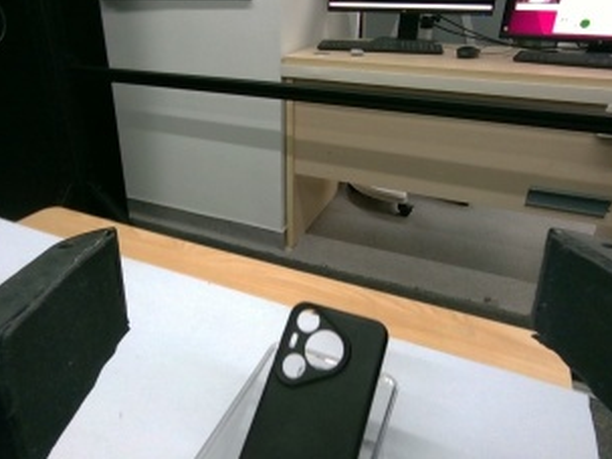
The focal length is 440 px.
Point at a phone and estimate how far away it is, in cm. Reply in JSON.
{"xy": [320, 393], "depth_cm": 30.9}
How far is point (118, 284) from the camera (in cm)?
9.0
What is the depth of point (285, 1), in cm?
140.1
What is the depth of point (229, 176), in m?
1.742
